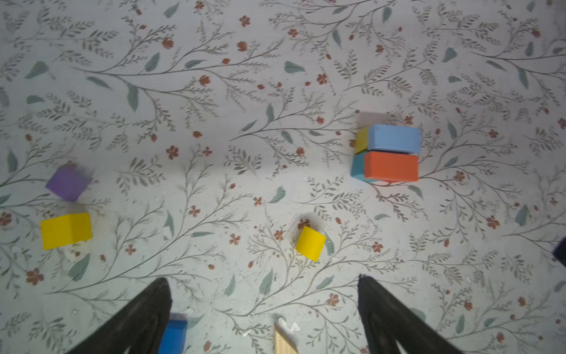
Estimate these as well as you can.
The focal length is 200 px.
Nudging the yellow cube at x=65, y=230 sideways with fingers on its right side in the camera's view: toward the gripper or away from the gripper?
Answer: away from the gripper
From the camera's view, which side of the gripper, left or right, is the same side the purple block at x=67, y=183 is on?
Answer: left
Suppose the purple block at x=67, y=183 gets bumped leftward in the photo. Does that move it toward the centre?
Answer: no
